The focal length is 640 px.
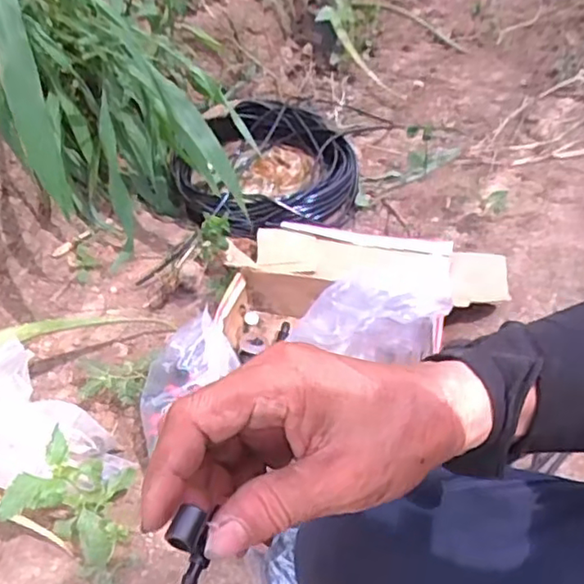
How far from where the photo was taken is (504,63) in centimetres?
165.5

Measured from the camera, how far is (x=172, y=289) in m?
1.026

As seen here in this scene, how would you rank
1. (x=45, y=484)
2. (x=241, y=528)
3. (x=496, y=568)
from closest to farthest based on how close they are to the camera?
(x=241, y=528), (x=496, y=568), (x=45, y=484)

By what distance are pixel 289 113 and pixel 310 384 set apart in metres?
1.090

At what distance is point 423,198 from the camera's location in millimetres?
1193

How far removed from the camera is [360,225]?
44.49 inches

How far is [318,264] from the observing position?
3.391 feet

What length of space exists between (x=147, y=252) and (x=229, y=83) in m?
0.542

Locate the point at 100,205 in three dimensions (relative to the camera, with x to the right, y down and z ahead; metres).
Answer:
(-0.351, -0.158, 1.170)

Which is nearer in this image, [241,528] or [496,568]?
[241,528]

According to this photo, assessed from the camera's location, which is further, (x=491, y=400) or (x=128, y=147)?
(x=128, y=147)

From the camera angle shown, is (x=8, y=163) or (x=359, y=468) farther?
(x=8, y=163)

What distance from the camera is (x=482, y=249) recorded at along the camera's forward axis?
108.1 cm

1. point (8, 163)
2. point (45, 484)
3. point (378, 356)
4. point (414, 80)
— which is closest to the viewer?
point (45, 484)

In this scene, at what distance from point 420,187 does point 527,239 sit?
0.733ft

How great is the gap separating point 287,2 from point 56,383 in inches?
46.43

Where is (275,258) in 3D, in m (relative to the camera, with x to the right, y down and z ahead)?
(-0.027, -0.054, 1.054)

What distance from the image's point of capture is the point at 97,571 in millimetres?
694

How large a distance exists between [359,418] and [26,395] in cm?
64.7

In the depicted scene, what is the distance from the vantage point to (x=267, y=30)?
158.0 centimetres

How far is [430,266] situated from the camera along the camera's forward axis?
1006 mm

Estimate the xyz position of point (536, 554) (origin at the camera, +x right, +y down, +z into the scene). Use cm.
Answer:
(12.8, 13.8, 32.8)

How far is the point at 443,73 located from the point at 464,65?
0.210 ft
